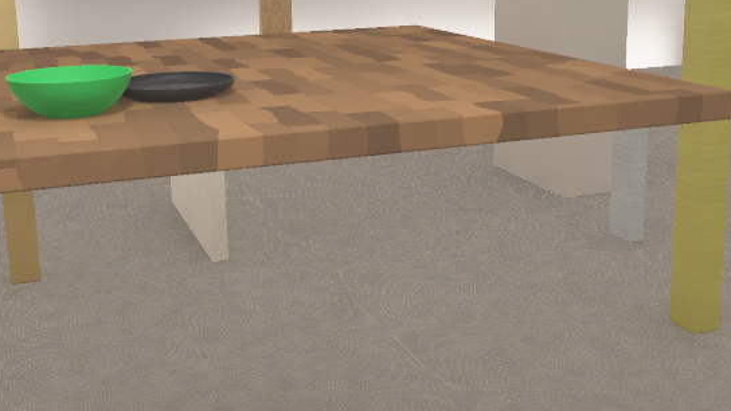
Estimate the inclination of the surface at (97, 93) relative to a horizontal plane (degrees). 61
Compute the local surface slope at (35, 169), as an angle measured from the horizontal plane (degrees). 90
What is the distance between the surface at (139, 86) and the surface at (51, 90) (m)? 0.197
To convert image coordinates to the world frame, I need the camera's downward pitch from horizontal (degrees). 16
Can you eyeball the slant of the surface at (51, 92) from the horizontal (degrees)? 66
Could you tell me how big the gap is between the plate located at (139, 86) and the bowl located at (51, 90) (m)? 0.014
